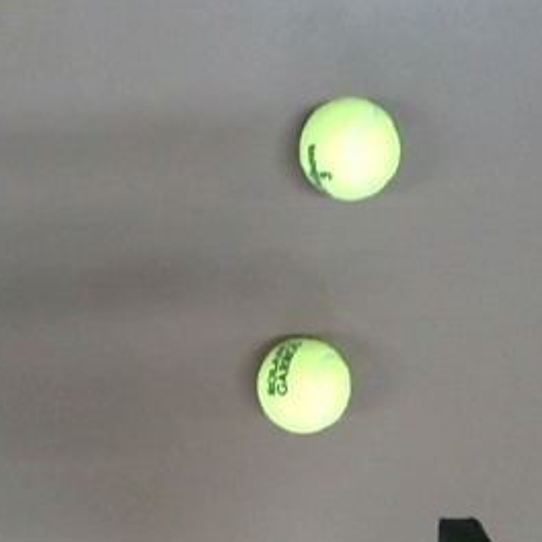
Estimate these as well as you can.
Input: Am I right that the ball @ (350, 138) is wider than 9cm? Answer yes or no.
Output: No
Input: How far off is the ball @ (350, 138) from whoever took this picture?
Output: 50.8cm
